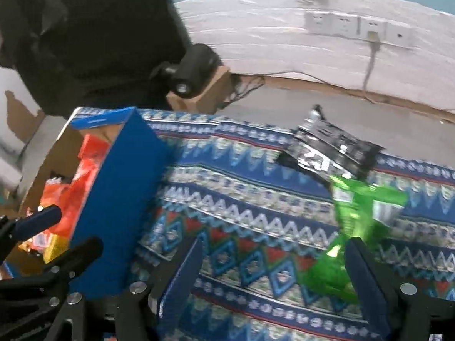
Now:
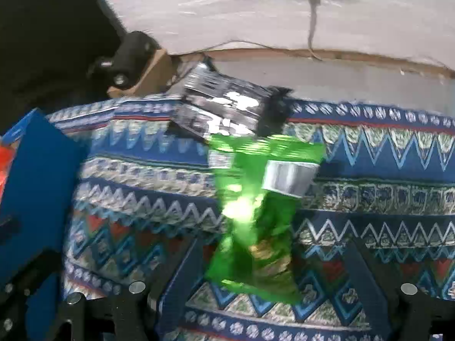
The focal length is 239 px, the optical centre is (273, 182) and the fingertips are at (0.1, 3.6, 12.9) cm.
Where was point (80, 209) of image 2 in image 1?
[175, 210]
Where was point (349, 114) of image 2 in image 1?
[416, 170]
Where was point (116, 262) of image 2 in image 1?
[211, 262]
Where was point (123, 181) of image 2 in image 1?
[226, 193]
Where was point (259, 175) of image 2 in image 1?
[369, 210]
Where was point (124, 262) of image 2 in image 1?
[220, 263]
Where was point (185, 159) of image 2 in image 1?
[288, 185]
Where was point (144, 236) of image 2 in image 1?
[244, 242]
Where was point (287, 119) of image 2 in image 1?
[373, 168]
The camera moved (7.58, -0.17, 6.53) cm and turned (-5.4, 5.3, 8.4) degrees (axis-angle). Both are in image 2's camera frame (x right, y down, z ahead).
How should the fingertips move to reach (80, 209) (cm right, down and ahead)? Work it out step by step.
In image 1: (175, 210)
Lens distortion: too large to triangulate
Depth ~ 20.2 cm
Right of the camera ~ -21.9 cm
Down from the camera ~ 3.1 cm
Offset = (right, down, depth) - fingertips = (-21.9, 3.1, 20.2) - (0.1, 3.6, 12.9) = (-22.0, -0.5, 7.3) cm
Is that point where the fingertips would close? no
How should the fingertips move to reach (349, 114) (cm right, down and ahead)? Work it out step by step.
In image 1: (416, 170)
Lens distortion: too large to triangulate
Depth ~ 20.0 cm
Right of the camera ~ 6.8 cm
Down from the camera ~ -6.0 cm
Offset = (right, down, depth) - fingertips = (6.8, -6.0, 20.0) - (0.1, 3.6, 12.9) = (6.7, -9.6, 7.1) cm
Is that point where the fingertips would close? no
